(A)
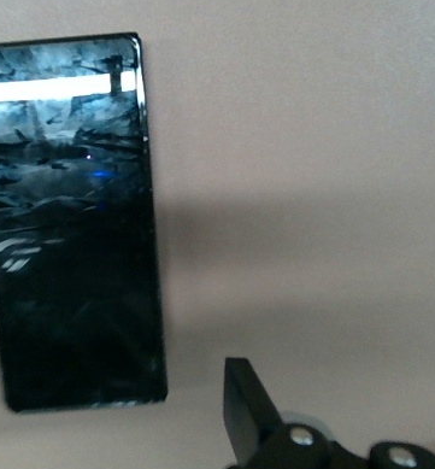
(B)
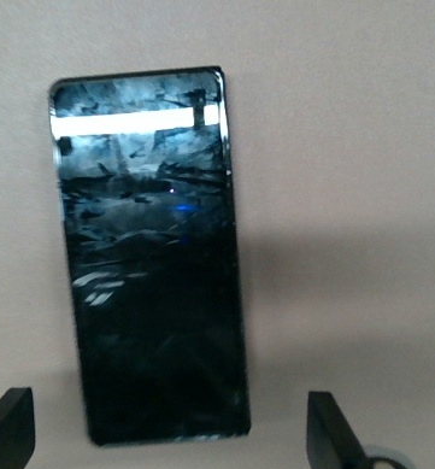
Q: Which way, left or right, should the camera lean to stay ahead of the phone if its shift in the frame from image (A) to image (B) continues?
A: Right.
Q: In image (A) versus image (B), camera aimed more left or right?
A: Right.
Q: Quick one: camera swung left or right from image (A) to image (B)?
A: Left.
